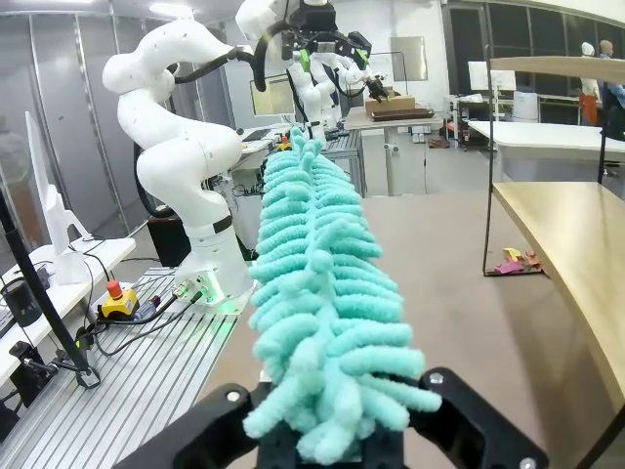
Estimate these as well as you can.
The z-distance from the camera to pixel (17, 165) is 224.0 centimeters.
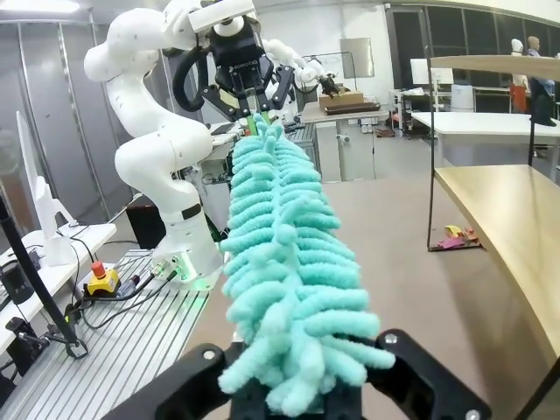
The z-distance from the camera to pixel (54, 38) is 252.1 centimeters.
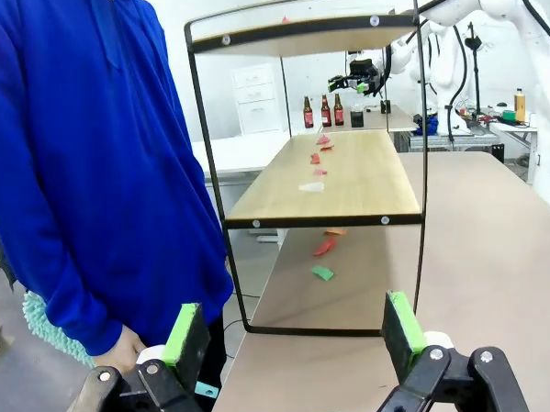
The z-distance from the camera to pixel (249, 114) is 215.0 centimeters.
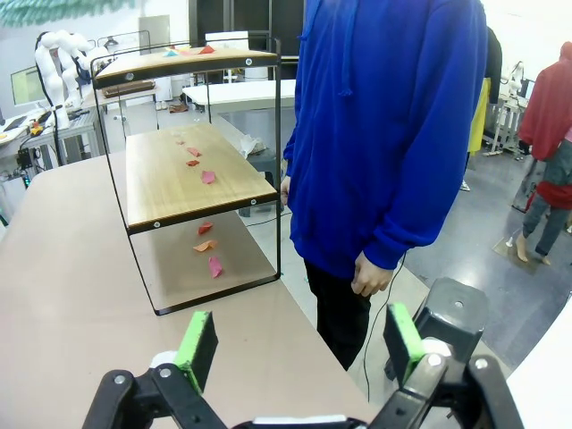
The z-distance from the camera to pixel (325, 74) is 53.3 centimeters.
